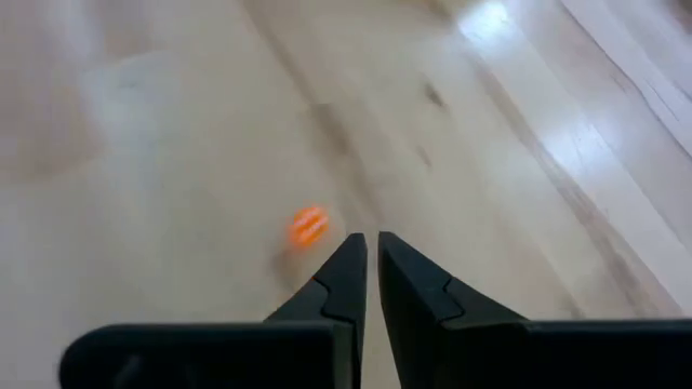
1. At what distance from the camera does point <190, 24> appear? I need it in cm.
19.7 centimeters
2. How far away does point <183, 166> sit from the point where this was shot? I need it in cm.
17.1 centimeters
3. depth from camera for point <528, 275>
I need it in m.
0.186 meters
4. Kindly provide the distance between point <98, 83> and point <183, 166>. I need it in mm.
63 millimeters
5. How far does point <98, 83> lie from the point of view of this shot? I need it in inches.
7.0 inches
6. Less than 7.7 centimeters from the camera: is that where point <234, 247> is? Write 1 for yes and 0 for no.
0
